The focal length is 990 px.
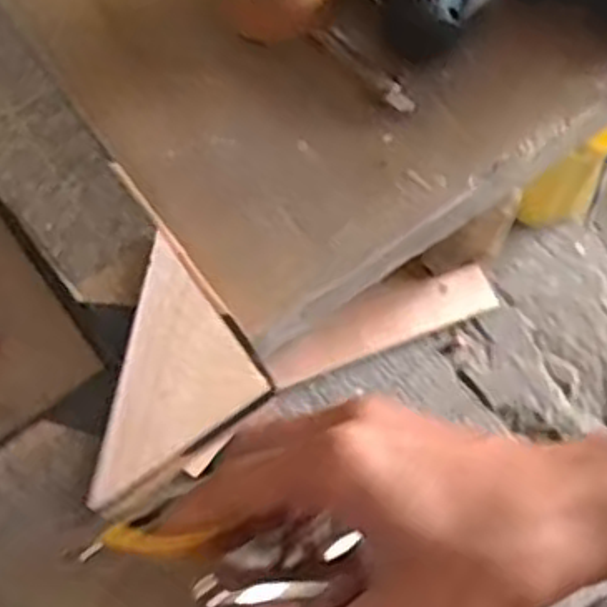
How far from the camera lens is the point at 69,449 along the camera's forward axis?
0.530m

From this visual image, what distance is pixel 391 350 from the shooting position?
4.661 feet

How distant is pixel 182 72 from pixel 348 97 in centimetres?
10.7

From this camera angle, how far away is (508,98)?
24.48 inches

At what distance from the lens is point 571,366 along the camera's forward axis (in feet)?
4.578

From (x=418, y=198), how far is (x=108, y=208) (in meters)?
0.184

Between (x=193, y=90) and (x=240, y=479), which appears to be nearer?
(x=240, y=479)

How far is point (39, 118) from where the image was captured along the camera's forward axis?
0.592 m

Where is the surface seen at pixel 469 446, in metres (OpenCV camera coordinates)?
(0.051, 0.044, 0.302)

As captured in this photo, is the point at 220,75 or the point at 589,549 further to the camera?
the point at 220,75

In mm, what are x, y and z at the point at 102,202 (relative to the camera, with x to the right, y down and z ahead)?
(-114, -58, 569)

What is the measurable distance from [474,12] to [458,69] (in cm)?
3.7

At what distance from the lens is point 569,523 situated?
28.4 cm

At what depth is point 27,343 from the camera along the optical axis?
584 mm

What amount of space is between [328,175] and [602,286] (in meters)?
0.904

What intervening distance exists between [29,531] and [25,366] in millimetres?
109

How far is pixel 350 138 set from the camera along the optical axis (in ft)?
2.028

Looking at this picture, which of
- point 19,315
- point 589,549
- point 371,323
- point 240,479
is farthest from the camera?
point 371,323

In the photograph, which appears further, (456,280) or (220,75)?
(456,280)

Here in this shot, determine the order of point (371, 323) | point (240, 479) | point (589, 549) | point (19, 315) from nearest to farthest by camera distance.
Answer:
point (589, 549)
point (240, 479)
point (19, 315)
point (371, 323)

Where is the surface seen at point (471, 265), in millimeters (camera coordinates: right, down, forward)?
(244, -56, 1420)

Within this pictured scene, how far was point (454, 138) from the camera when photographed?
2.009 ft

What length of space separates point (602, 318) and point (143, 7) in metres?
0.955
